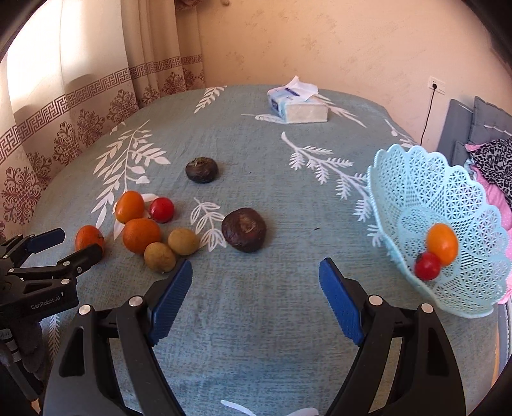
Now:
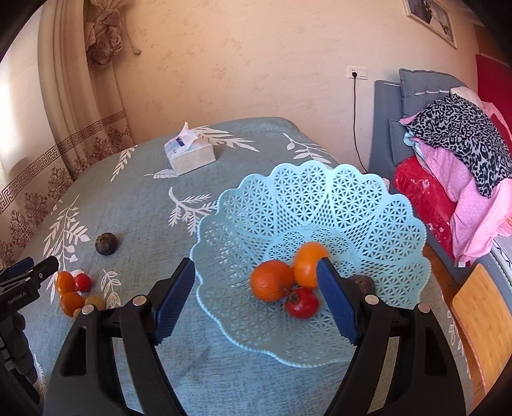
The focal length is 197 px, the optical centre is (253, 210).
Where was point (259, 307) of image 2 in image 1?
hidden
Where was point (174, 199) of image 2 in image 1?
[290, 143]
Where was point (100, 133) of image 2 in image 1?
[177, 69]
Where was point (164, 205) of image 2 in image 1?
[279, 146]
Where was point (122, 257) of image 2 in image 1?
[226, 189]
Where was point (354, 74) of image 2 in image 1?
[434, 85]
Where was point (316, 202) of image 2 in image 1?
[434, 189]
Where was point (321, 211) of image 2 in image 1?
[437, 199]
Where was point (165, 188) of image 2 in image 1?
[275, 131]
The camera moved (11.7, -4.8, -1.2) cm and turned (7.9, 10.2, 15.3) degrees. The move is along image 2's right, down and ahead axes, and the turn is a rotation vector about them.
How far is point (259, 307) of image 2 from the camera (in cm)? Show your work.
Match in image 1: hidden, so can't triangulate
Depth by eye ~ 15.7 cm
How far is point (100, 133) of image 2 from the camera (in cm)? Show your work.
Match in image 1: (177, 69)
Lens distortion: too large to triangulate
Depth by eye ~ 64.7 cm
